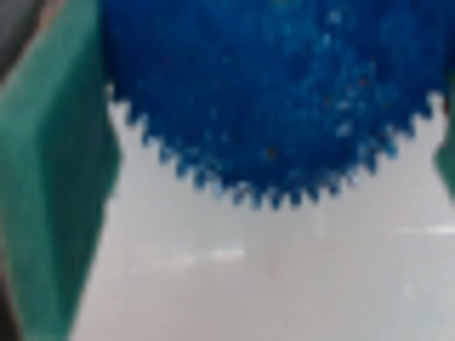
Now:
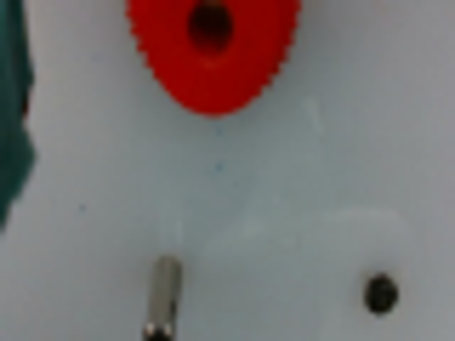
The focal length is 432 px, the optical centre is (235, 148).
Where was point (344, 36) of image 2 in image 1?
out of view
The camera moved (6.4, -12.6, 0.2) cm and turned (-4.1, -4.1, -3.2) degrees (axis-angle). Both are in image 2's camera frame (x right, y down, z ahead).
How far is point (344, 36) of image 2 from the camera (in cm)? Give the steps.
Same point in image 1: out of view, so can't triangulate
Depth ≈ 22.8 cm
